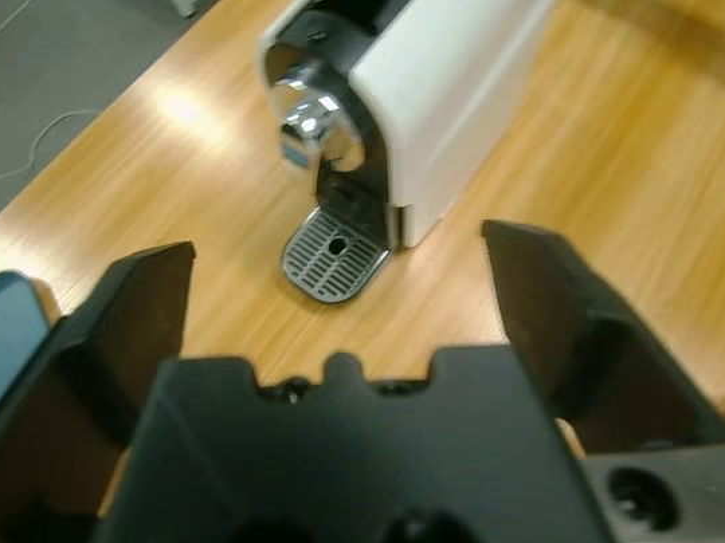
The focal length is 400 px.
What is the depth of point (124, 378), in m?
0.084
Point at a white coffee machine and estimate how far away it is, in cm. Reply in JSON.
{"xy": [396, 65], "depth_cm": 19.2}
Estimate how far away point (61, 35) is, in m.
1.698
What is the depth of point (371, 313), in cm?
36.4
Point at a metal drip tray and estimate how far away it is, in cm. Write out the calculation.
Position in the image: (330, 259)
Endpoints: (293, 235), (365, 283)
Size in pixels = √((365 − 293)² + (283 − 235)²) = 87 px
Actual size ≈ 8.3 cm
Depth = focal length × actual size ÷ size in pixels = 400 × 8.3 ÷ 87 = 38.2 cm
